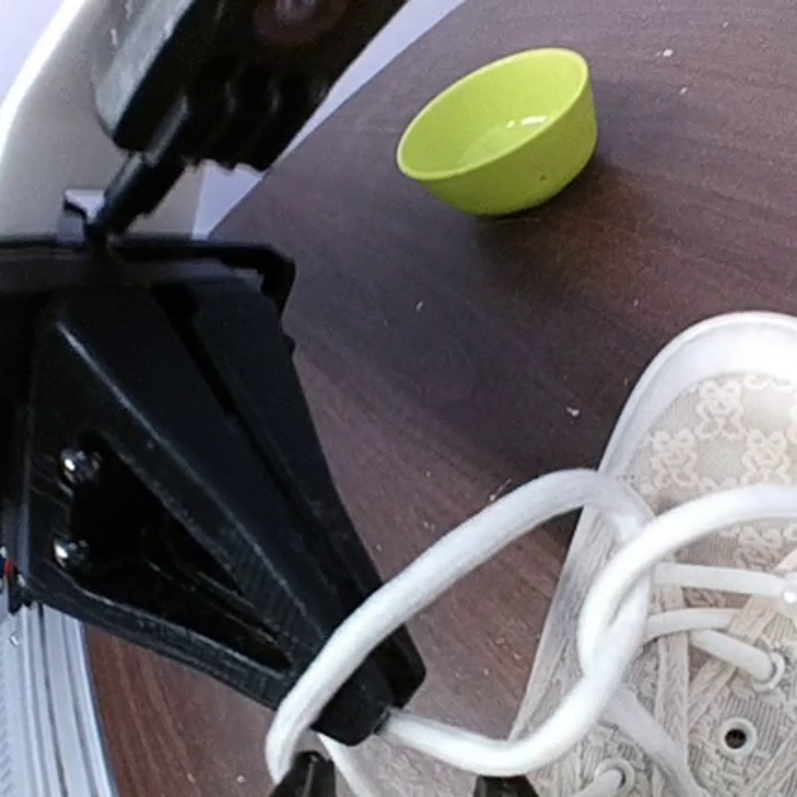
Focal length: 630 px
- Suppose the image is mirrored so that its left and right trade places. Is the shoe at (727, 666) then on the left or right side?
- left
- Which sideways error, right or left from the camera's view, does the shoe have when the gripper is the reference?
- right
